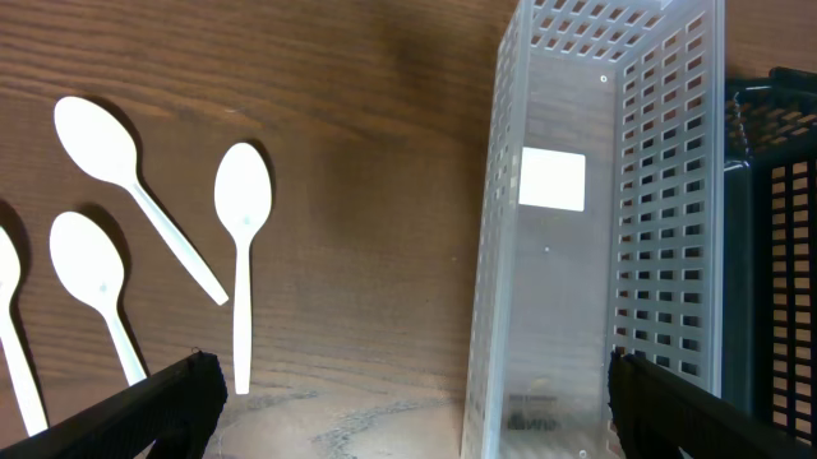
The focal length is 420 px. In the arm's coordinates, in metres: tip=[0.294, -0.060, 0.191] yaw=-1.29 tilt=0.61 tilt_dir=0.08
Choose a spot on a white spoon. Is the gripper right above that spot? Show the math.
White spoon: at (86, 260)
Spot straight below the gripper: (368, 316)
Offset right in the picture ≈ -0.186 m
Offset up in the picture ≈ 0.036 m
Picture right, in the arm's axes = (cos(yaw), sin(yaw)) = (cos(-1.29), sin(-1.29)) = (0.277, -0.961)
Picture up, in the arm's axes = (-sin(yaw), cos(yaw)) = (0.961, 0.277)
Move = offset right * picture right + offset up * picture up = -0.186 * (0.277, -0.961) + 0.036 * (0.961, 0.277) = (-0.017, 0.189) m
Target = tip + move = (0.294, -0.060) + (-0.017, 0.189) = (0.277, 0.129) m
Distance to move = sqrt((-0.017)^2 + 0.189^2) = 0.190 m
Lined up (within 0.02 m)? 0.190 >= 0.02, so no
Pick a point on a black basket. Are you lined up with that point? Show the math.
Black basket: at (770, 237)
Spot straight below the gripper: (368, 316)
Offset right in the picture ≈ 0.303 m
Offset up in the picture ≈ 0.061 m
Picture right, in the arm's axes = (cos(yaw), sin(yaw)) = (cos(-1.29), sin(-1.29)) = (0.277, -0.961)
Picture up, in the arm's axes = (-sin(yaw), cos(yaw)) = (0.961, 0.277)
Move = offset right * picture right + offset up * picture up = 0.303 * (0.277, -0.961) + 0.061 * (0.961, 0.277) = (0.143, -0.274) m
Target = tip + move = (0.294, -0.060) + (0.143, -0.274) = (0.437, -0.334) m
Distance to move = sqrt(0.143^2 + (-0.274)^2) = 0.309 m
Lined up (within 0.02 m)? 0.309 >= 0.02, so no
